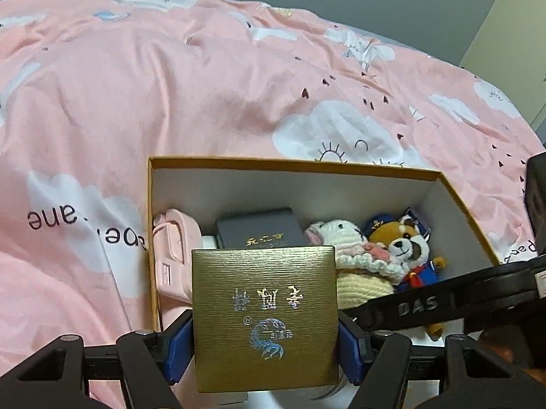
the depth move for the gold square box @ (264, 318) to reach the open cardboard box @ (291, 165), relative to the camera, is farther
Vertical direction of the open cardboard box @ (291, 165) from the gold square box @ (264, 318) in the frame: up
